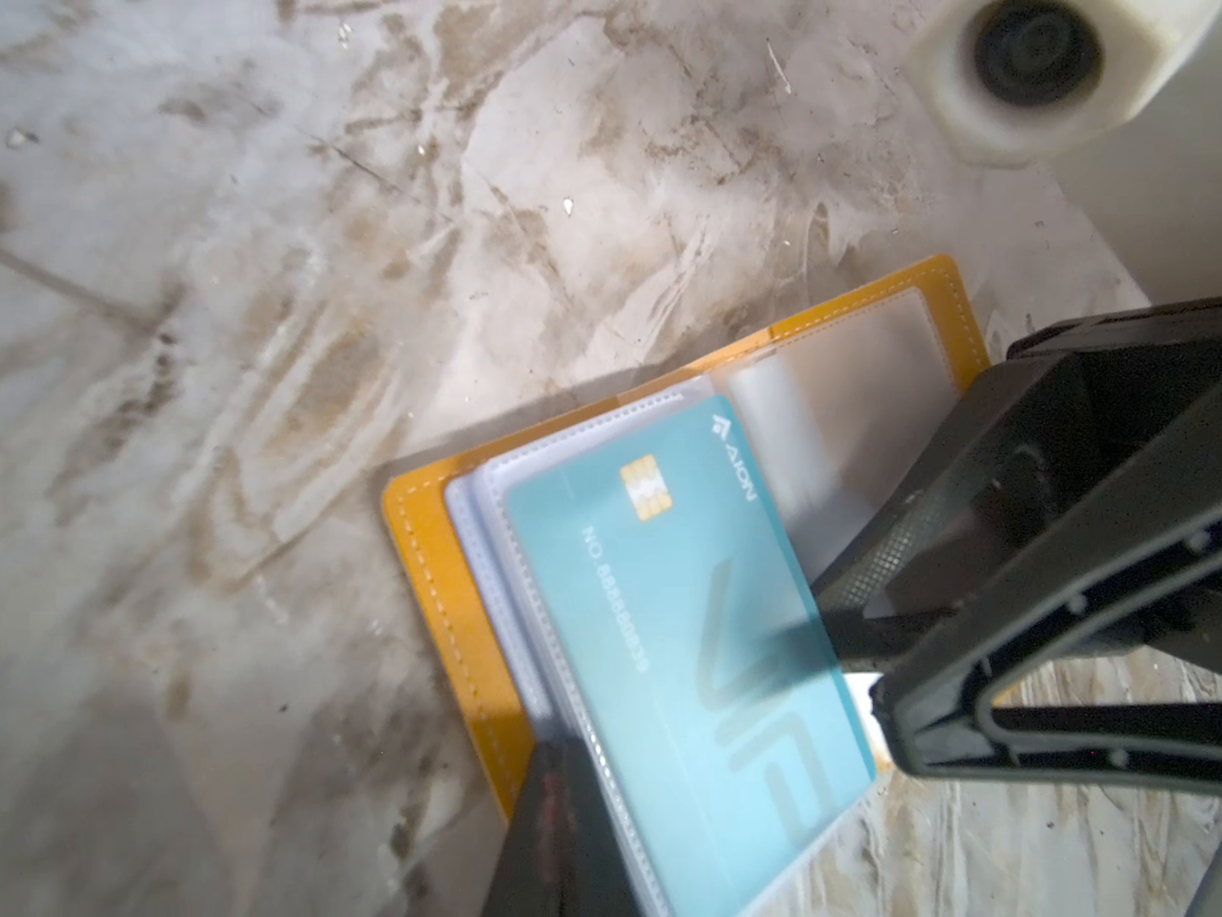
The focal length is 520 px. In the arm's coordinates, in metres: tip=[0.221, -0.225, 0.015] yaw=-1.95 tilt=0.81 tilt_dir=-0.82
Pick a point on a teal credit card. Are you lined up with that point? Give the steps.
Teal credit card: at (667, 575)
Going straight down, the gripper lands at: (536, 771)
Error right in the picture ≈ 0.019 m
Error up in the picture ≈ 0.034 m
Picture right, in the arm's axes = (cos(yaw), sin(yaw)) = (cos(-1.95), sin(-1.95)) = (-0.370, -0.929)
Picture up, in the arm's axes = (-sin(yaw), cos(yaw)) = (0.929, -0.370)
Move = error right × picture right + error up × picture up = 0.019 × (-0.370, -0.929) + 0.034 × (0.929, -0.370) = (0.025, -0.030) m
Target = tip + move = (0.221, -0.225) + (0.025, -0.030) = (0.246, -0.255) m
Length of the move = √(0.025² + (-0.030)²) = 0.039 m
Lined up (within 0.02 m)? 0.039 ≥ 0.02, so no
